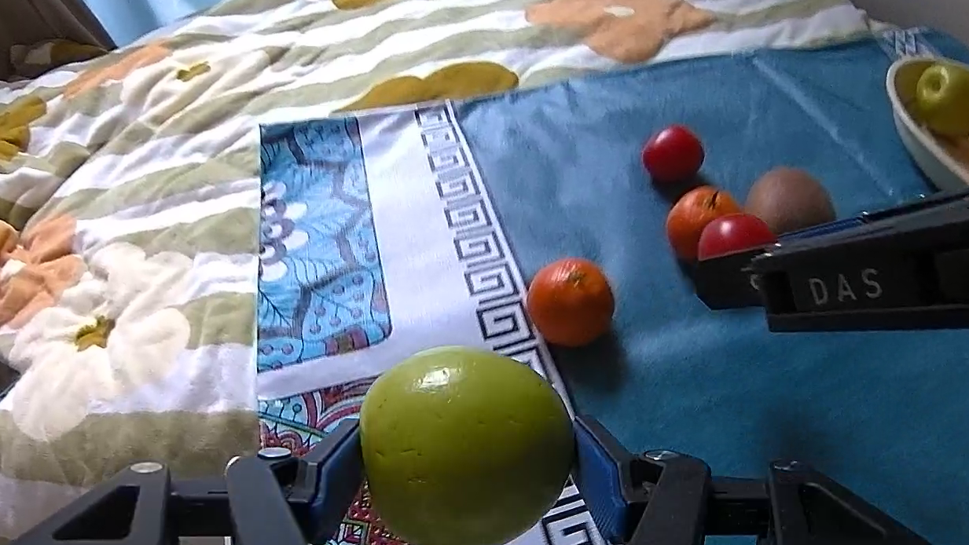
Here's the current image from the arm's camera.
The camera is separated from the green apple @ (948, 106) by 10.9 in.
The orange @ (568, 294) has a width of 1.4 in.
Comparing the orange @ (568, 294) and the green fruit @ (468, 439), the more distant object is the orange.
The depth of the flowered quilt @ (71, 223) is 27.2 in.
